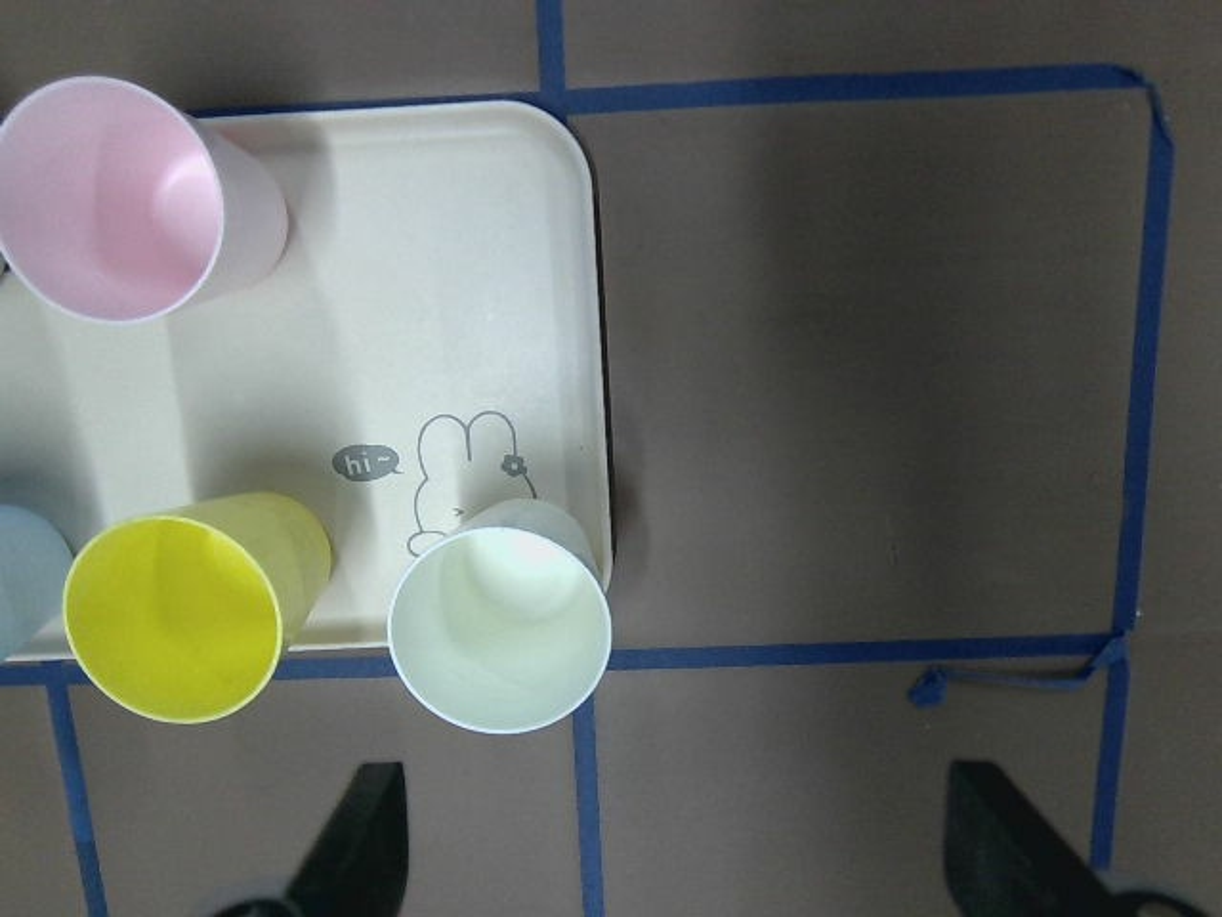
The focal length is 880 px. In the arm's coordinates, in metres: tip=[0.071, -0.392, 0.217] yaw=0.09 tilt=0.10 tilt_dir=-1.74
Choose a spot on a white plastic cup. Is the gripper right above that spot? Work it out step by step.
White plastic cup: pixel (499, 629)
Spot straight below the gripper: (657, 492)
Gap right in the picture ≈ -0.066 m
Gap up in the picture ≈ -0.051 m
Picture right, in the arm's axes = (cos(yaw), sin(yaw)) = (cos(0.09), sin(0.09)) = (0.996, 0.090)
Picture up, in the arm's axes = (-sin(yaw), cos(yaw)) = (-0.090, 0.996)
Move = gap right * picture right + gap up * picture up = -0.066 * (0.996, 0.090) + (-0.051) * (-0.090, 0.996) = (-0.061, -0.057) m
Target = tip + move = (0.071, -0.392) + (-0.061, -0.057) = (0.010, -0.449) m
Length of the move = sqrt((-0.061)^2 + (-0.057)^2) = 0.083 m
Lined up (within 0.02 m)? 0.083 >= 0.02, so no
